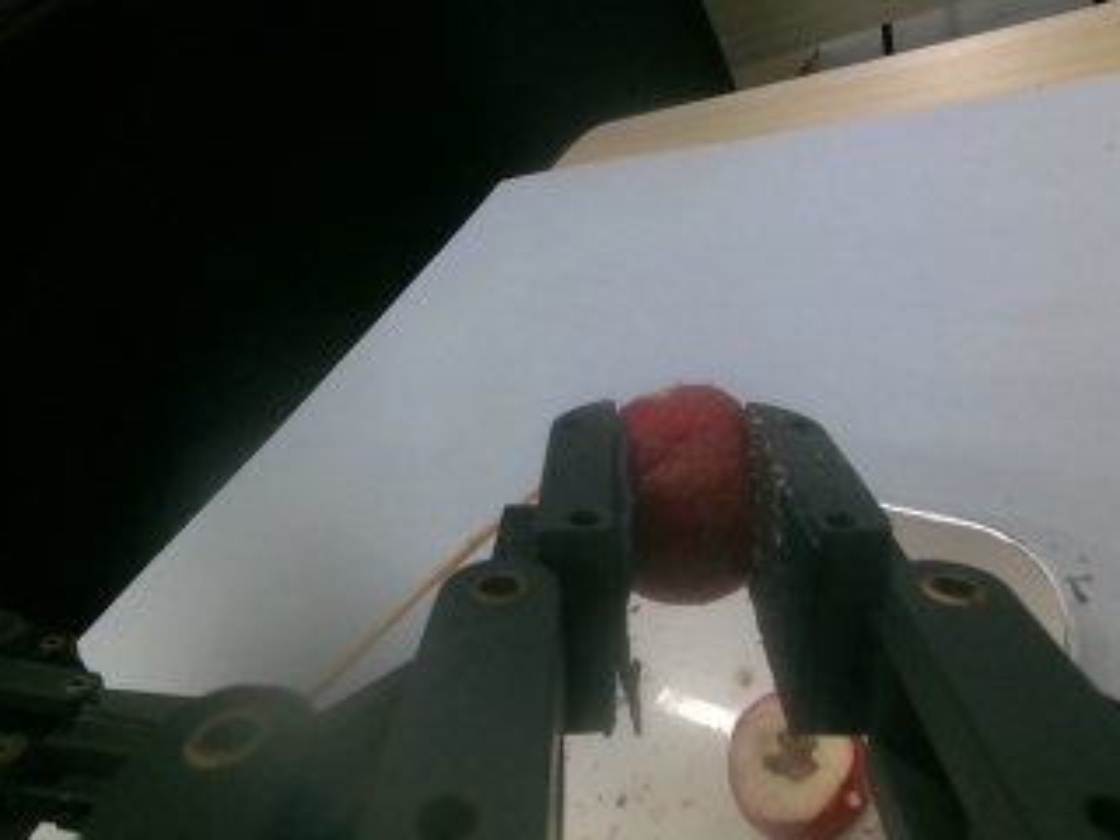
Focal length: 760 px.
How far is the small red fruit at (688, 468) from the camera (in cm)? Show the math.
Actual span ≈ 3.1 cm
Edge pixels: (682, 386), (699, 602)
Apparent span = √((699 − 682)² + (602 − 386)²) = 217 px
Distance = focal length × actual span ÷ apparent span = 760 × 3.1 ÷ 217 = 10.9 cm
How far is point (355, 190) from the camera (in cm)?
104.7
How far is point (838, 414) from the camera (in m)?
0.25
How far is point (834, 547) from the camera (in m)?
0.07
